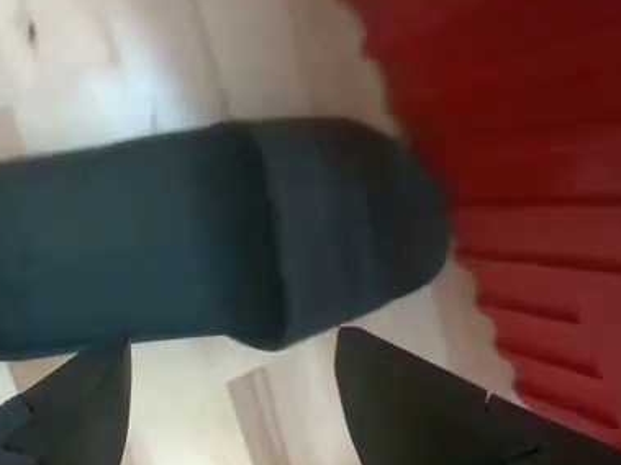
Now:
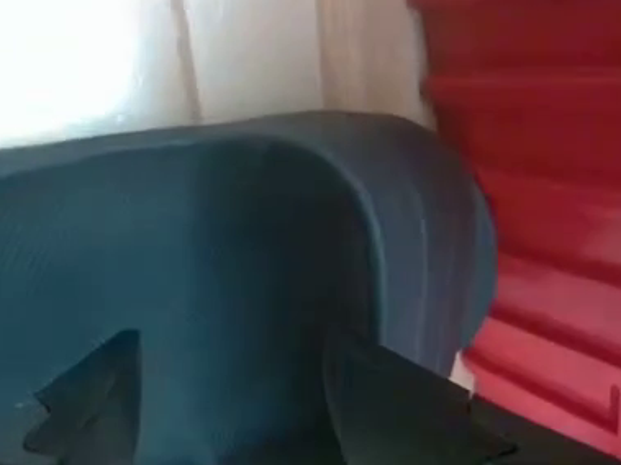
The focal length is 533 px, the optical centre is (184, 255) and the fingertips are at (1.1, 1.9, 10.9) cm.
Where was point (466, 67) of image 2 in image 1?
[411, 89]
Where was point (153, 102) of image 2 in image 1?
[190, 102]
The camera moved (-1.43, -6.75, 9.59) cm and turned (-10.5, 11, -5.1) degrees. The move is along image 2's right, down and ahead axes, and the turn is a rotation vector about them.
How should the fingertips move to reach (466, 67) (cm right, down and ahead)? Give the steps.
Match in image 1: (411, 89)
Lens distortion: small
Without the rotation = (411, 89) rotated by (10.5, -11, 5.1) degrees = (327, 6)
Parallax in x = 327 - 466 = -139 px
Pixels from centre = 327 - 184 = 143 px
Depth = (focal length * move right - pixels from centre * move ahead) / parallax = (533 * (-1.43) - 143 * 9.59) / (-139) = (-762.19 - 1371.37) / (-139) = -2133.56 / (-139) = 15.3 cm
Right of the camera = (x - centre x) * depth / focal length = (466 - 184) * 15.3 / 533 = 8.1 cm
Down from the camera = (y - centre y) * depth / focal length = (67 - 255) * 15.3 / 533 = -5.4 cm
From the fingertips = (right, down, depth) - fingertips = (8.1, -5.4, 15.3) - (1.1, 1.9, 10.9) = (7.0, -7.3, 4.4) cm
Between the fingers? no
